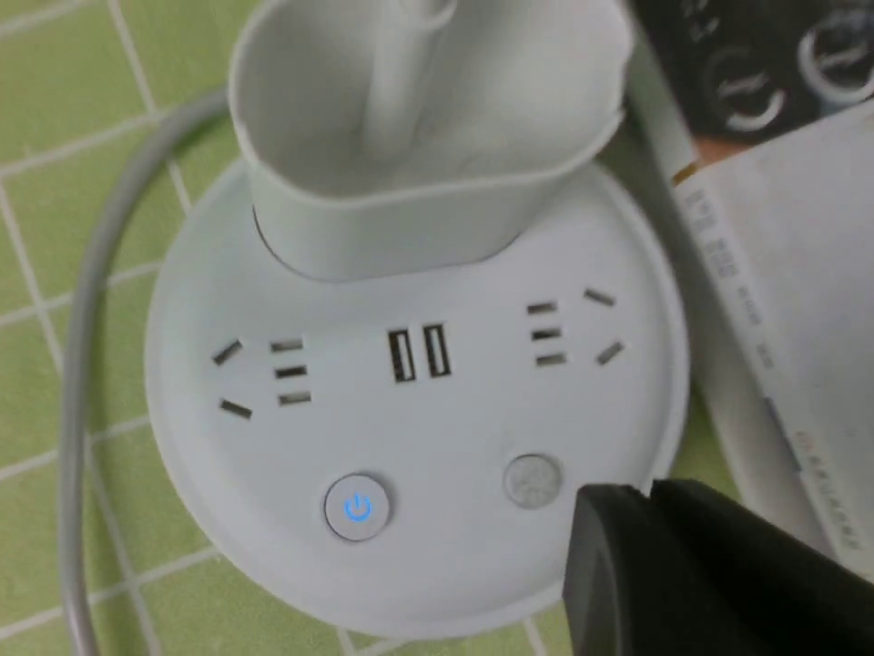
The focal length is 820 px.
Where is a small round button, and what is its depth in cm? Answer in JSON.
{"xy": [356, 497], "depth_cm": 19.8}
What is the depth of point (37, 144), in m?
0.239
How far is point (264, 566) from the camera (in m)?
0.200
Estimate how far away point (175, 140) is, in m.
0.238
